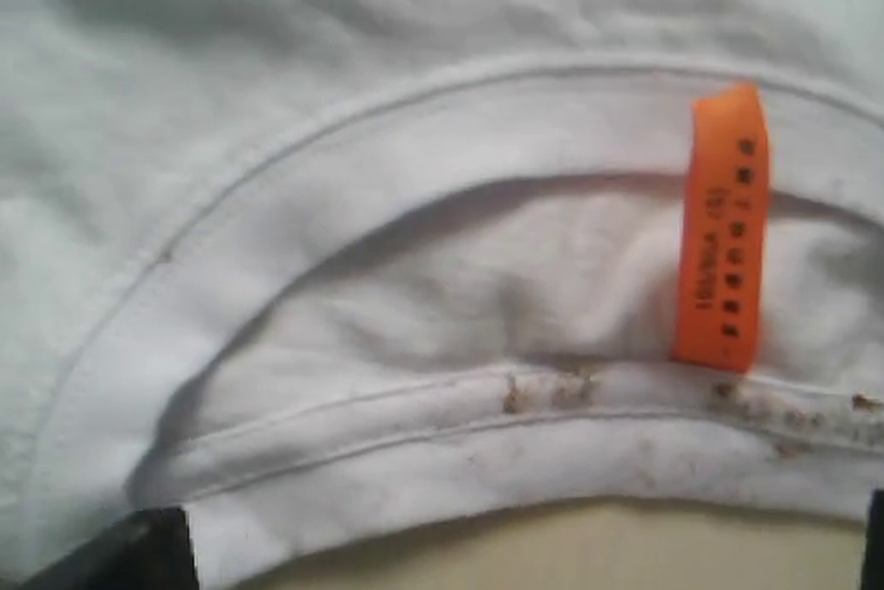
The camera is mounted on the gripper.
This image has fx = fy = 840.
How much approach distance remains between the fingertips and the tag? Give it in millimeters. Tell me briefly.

Roughly 26 mm.

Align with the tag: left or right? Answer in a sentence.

I'm going with right.

